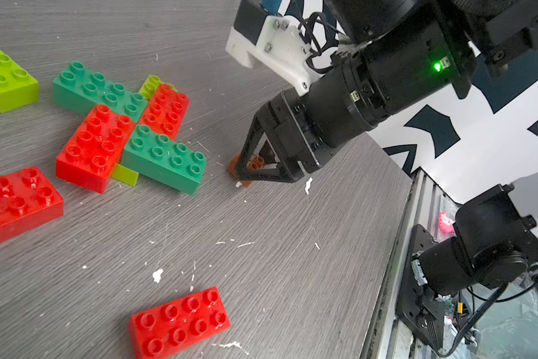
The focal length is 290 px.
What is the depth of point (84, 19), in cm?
33.4
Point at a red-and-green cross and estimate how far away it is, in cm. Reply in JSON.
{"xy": [125, 131], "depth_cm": 23.7}
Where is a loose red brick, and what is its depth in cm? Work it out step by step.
Position in the image: (179, 324)
Edges: (169, 303), (185, 348)
Apparent size = √((185 - 169)² + (348 - 303)²) = 48 px
Physical size ≈ 3.1 cm
Distance = focal length · physical size / apparent size = 290 · 3.1 / 48 = 18.7 cm
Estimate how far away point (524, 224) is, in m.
0.301
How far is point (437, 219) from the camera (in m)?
0.569
